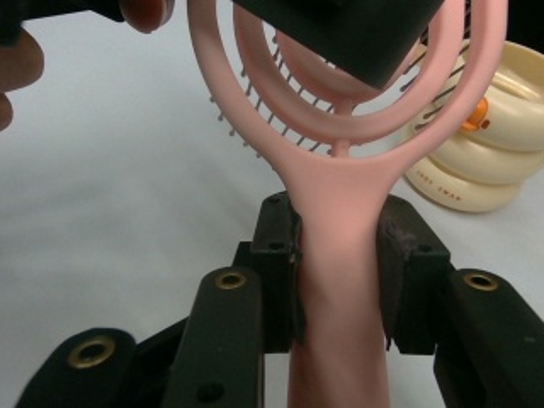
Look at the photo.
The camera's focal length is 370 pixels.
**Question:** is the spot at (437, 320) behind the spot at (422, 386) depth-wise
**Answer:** Nope

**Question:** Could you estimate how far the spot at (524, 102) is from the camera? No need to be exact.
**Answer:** 21 centimetres

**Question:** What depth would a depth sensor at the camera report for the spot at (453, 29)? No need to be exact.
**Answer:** 8 centimetres

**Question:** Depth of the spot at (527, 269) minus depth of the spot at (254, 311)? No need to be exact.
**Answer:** 19 centimetres

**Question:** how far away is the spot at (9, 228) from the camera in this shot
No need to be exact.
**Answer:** 23 centimetres

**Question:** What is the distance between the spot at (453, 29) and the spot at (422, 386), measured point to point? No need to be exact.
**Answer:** 19 centimetres

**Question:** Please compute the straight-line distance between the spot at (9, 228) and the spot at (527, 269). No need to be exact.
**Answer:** 34 centimetres

